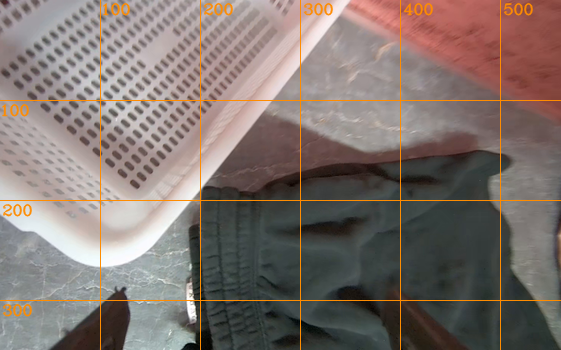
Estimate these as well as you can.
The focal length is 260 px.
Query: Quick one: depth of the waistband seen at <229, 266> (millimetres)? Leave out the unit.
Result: 217
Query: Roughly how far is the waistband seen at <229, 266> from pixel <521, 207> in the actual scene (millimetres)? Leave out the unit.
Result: 498
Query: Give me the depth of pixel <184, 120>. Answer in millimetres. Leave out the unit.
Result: 276
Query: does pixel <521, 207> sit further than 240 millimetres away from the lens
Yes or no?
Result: yes
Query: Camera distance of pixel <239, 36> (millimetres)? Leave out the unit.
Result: 312
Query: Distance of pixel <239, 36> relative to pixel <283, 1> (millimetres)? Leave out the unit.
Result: 67
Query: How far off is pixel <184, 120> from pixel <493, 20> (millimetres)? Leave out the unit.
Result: 451
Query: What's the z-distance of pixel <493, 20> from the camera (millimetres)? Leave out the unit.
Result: 386
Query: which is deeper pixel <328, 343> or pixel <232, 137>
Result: pixel <328, 343>
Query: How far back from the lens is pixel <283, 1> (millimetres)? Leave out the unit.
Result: 309
